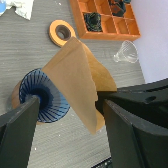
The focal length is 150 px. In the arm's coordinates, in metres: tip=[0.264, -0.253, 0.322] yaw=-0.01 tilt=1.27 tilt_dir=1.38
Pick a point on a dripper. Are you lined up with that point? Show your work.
Dripper: at (46, 99)
Going straight down, the gripper lands at: (10, 125)
Error right in the picture ~ 0.039 m
Error up in the picture ~ 0.044 m
Picture right, in the arm's axes = (cos(yaw), sin(yaw)) = (cos(-0.01), sin(-0.01)) = (1.000, -0.010)
Picture up, in the arm's axes = (-sin(yaw), cos(yaw)) = (0.010, 1.000)
Move = error right * picture right + error up * picture up = 0.039 * (1.000, -0.010) + 0.044 * (0.010, 1.000) = (0.039, 0.044) m
New position = tip + move = (0.264, -0.253) + (0.039, 0.044) = (0.303, -0.209) m
Length of the move = sqrt(0.039**2 + 0.044**2) = 0.059 m
Lined up (within 0.02 m)? 0.059 >= 0.02, so no
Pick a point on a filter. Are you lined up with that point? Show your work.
Filter: at (74, 75)
Going straight down, the gripper lands at: (10, 125)
Error right in the picture ~ -0.004 m
Error up in the picture ~ 0.024 m
Picture right, in the arm's axes = (cos(yaw), sin(yaw)) = (cos(-0.01), sin(-0.01)) = (1.000, -0.010)
Picture up, in the arm's axes = (-sin(yaw), cos(yaw)) = (0.010, 1.000)
Move = error right * picture right + error up * picture up = -0.004 * (1.000, -0.010) + 0.024 * (0.010, 1.000) = (-0.004, 0.024) m
New position = tip + move = (0.264, -0.253) + (-0.004, 0.024) = (0.260, -0.229) m
Length of the move = sqrt((-0.004)**2 + 0.024**2) = 0.024 m
Lined up (within 0.02 m)? 0.024 >= 0.02, so no
